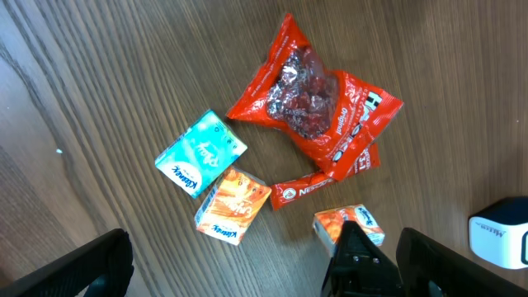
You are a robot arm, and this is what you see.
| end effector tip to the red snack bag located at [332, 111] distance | 8.0 in |
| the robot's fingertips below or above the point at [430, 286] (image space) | above |
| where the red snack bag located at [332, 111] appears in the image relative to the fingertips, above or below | above |
